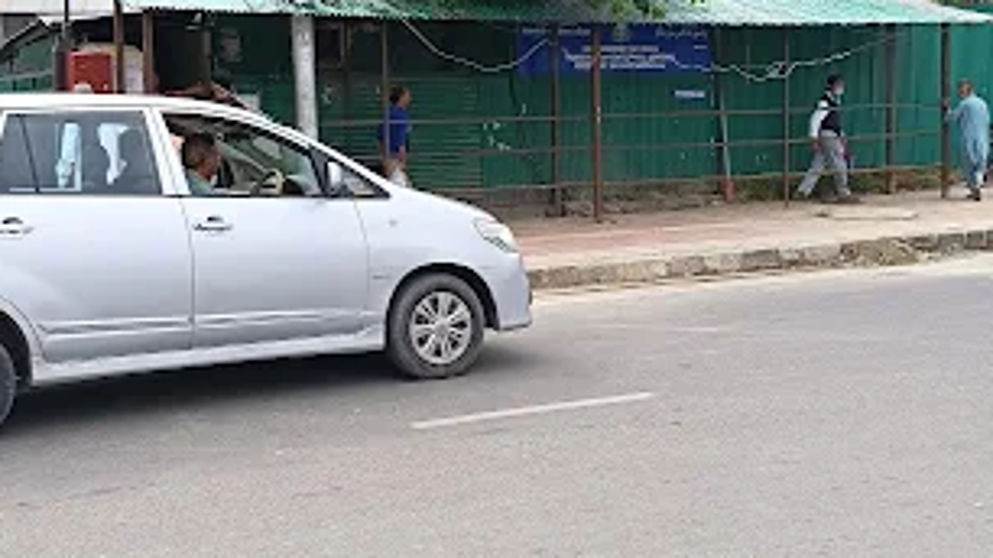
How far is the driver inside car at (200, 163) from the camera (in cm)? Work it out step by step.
Endpoints: (200, 132), (200, 195)
Physical span ~ 34.2 cm
Span in the image = 195 - 132 = 63 px
Focal length ~ 1210 px
Distance = focal length * physical span / span in the image = 1210 * 34.2 / 63 = 656.9 cm
